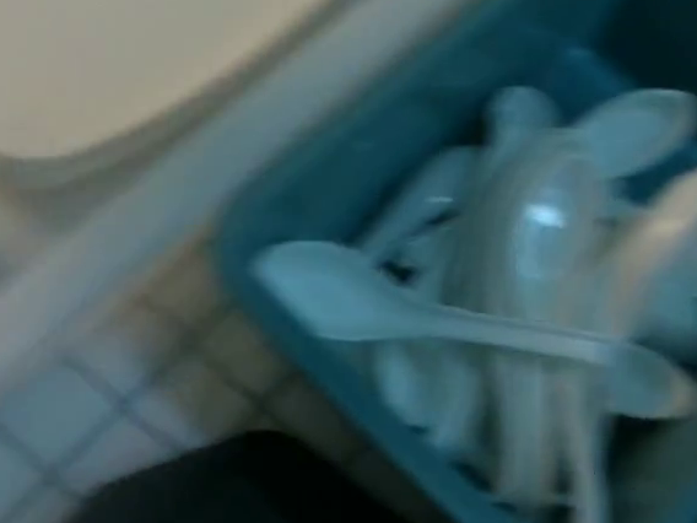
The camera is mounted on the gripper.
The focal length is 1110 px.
<question>the depth at the spot at (442, 364)?
1) 476 mm 2) 223 mm 3) 104 mm 4) 1017 mm</question>
<answer>1</answer>
<question>the depth at the spot at (156, 14)?
1) 819 mm 2) 1271 mm 3) 528 mm</question>
<answer>3</answer>
<question>the depth at the spot at (642, 190)?
1) 306 mm 2) 579 mm 3) 1097 mm 4) 161 mm</question>
<answer>2</answer>
<question>the depth at the spot at (665, 270)?
1) 777 mm 2) 518 mm 3) 346 mm</question>
<answer>2</answer>
<question>the depth at the spot at (556, 286)?
1) 236 mm 2) 1070 mm 3) 111 mm 4) 502 mm</question>
<answer>4</answer>
<question>the depth at the spot at (498, 33)?
1) 499 mm 2) 273 mm 3) 912 mm</question>
<answer>1</answer>
<question>how far the spot at (156, 14) from the spot at (642, 190)
1) 1731 mm 2) 260 mm 3) 489 mm 4) 920 mm</question>
<answer>2</answer>
